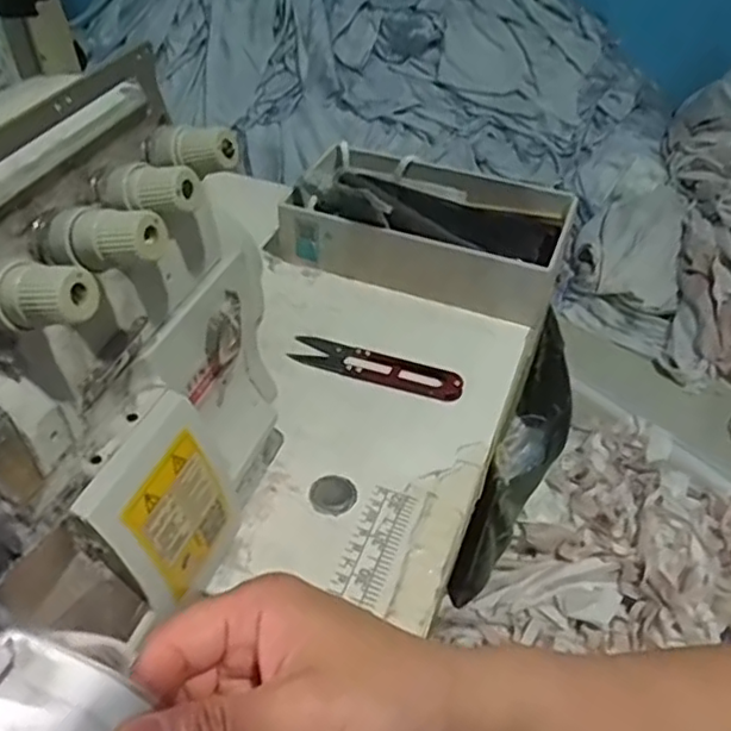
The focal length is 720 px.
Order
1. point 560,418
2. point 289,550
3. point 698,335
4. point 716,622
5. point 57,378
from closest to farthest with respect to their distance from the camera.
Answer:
point 57,378, point 289,550, point 560,418, point 716,622, point 698,335

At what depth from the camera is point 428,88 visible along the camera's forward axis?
1.892 meters

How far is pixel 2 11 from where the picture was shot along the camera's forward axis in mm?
567

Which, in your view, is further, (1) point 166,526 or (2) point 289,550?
(2) point 289,550

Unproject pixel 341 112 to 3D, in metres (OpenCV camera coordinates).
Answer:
(-0.064, -0.660, 1.871)

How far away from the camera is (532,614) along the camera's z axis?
762 millimetres

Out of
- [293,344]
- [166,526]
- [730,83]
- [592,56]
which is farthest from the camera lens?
[592,56]

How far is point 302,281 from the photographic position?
55.4 cm

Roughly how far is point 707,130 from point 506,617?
5.038 ft

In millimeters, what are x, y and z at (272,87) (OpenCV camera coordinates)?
(-241, -718, 1850)

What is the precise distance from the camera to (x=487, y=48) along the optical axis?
1892mm

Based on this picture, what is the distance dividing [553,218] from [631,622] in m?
0.469

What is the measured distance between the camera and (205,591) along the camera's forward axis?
1.197 feet

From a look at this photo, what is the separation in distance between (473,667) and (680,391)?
1.536 m

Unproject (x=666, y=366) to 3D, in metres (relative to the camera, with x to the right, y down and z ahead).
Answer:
(0.680, 0.001, 1.622)

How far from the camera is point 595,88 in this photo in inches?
77.64

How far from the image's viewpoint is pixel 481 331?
0.515 m

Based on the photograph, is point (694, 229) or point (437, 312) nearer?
point (437, 312)

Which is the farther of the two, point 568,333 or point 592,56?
point 592,56

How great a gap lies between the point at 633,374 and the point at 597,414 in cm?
67.3

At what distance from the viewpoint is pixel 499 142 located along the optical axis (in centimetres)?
194.2

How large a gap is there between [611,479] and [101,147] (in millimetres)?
777

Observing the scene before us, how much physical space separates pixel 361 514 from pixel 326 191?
0.816 feet
